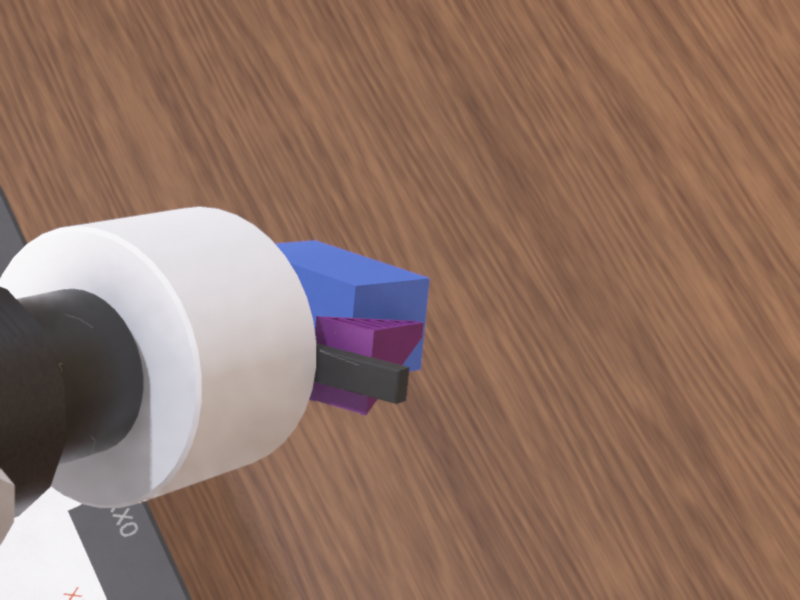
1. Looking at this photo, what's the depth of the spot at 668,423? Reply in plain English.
1.46 metres, roughly.
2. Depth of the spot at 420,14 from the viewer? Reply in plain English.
Looks like 1.61 metres.
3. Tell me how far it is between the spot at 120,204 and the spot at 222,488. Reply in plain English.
Roughly 0.26 metres.
